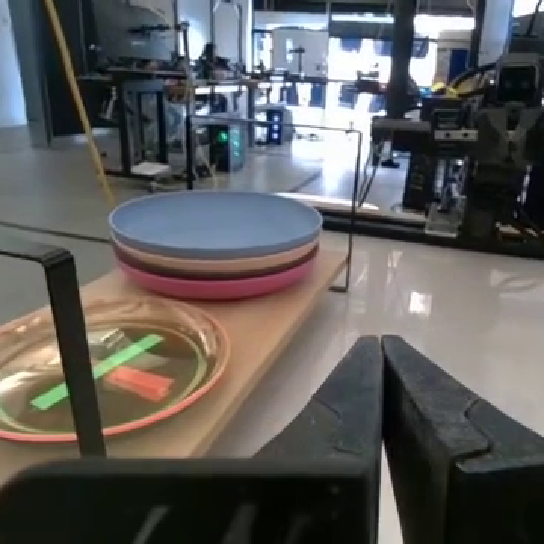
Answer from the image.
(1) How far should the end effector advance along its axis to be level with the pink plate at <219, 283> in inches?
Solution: Roughly 11.1 inches
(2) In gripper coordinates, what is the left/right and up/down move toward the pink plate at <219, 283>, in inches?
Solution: 4.2 inches left / 3.5 inches down
